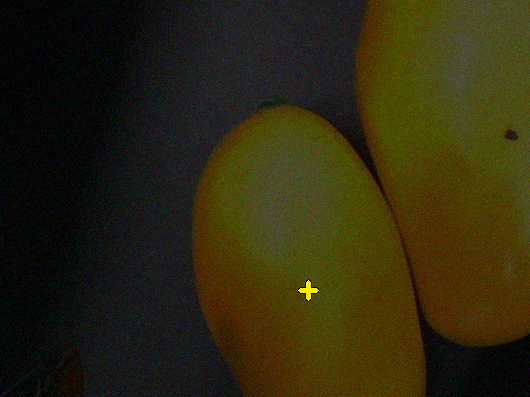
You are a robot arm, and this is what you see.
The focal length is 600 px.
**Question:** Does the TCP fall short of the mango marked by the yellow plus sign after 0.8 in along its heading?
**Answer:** Yes

